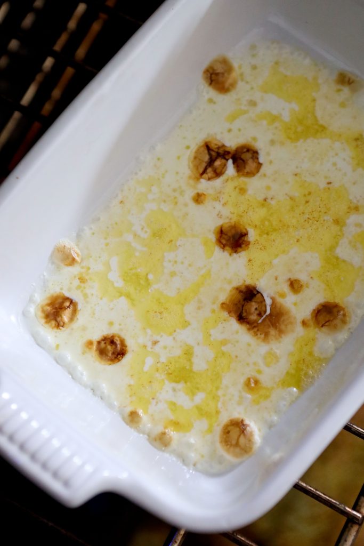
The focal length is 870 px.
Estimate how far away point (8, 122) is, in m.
0.650
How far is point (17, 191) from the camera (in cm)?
57.7
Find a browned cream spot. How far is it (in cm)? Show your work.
Location: (255, 312)
Edge pixels: (227, 295), (290, 331)
Span in the image = √((290 − 227)² + (331 − 295)²) = 73 px
Actual span ≈ 5.2 cm
Distance = focal length × actual span ÷ span in the image = 870 × 5.2 ÷ 73 = 62.0 cm
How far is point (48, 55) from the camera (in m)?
0.646
